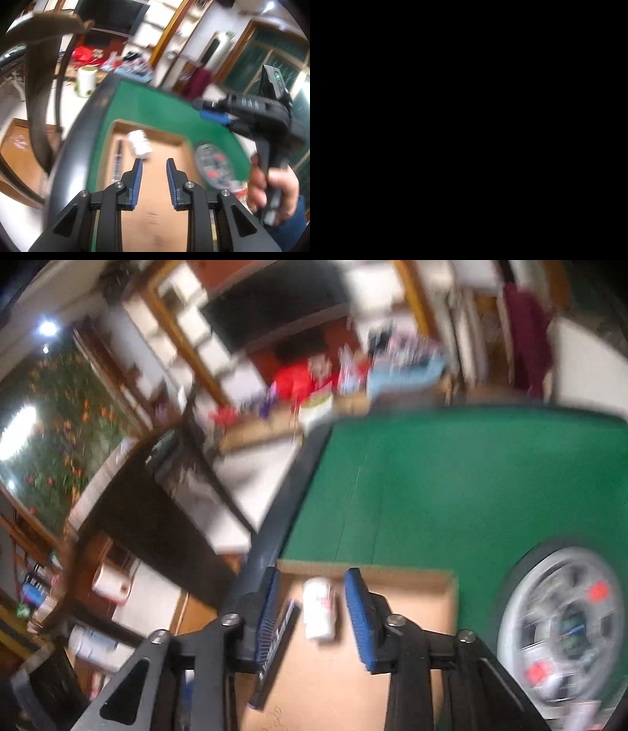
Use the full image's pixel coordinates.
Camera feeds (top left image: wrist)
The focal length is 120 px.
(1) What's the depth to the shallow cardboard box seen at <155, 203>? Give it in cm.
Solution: 20.4 centimetres
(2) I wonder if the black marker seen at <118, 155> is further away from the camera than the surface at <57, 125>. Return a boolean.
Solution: false
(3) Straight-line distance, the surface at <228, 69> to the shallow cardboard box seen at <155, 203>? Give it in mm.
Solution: 2339 millimetres
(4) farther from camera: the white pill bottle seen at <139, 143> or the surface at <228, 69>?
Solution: the surface at <228, 69>
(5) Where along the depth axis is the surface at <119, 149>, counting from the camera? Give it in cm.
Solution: 25.1 centimetres
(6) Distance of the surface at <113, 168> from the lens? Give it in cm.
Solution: 21.2 centimetres
